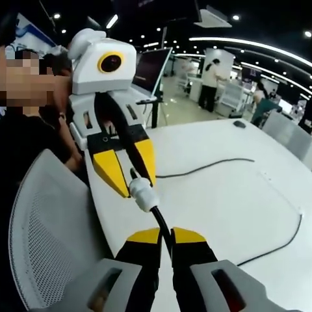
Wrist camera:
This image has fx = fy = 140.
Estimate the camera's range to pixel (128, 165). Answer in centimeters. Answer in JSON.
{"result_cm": 43.7}
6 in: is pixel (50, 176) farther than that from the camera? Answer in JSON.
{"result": true}
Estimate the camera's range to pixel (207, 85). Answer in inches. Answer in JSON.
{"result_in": 125.8}
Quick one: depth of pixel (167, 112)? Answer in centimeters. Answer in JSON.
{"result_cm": 306.4}
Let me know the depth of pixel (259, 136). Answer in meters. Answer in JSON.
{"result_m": 0.757}
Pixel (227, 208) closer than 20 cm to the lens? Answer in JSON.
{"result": false}
